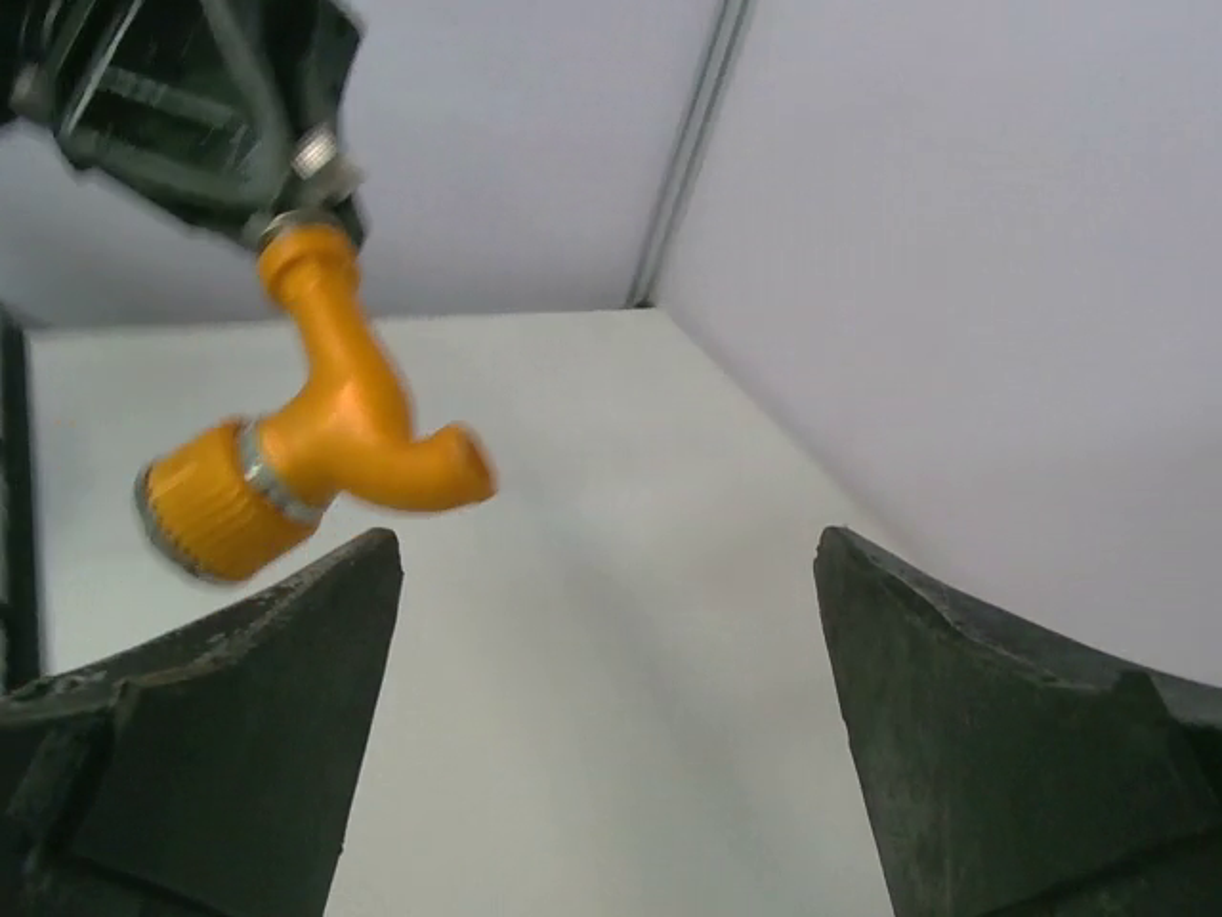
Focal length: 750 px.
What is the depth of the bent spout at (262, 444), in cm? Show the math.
Actual size ≈ 6.9 cm
Edges: (144, 521), (391, 361)
Apparent size = √((391 − 144)² + (521 − 361)²) = 294 px
Distance = focal length × actual size / apparent size = 750 × 6.9 / 294 = 17.6 cm
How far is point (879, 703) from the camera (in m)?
0.115
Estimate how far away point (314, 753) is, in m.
0.105
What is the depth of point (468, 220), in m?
0.884
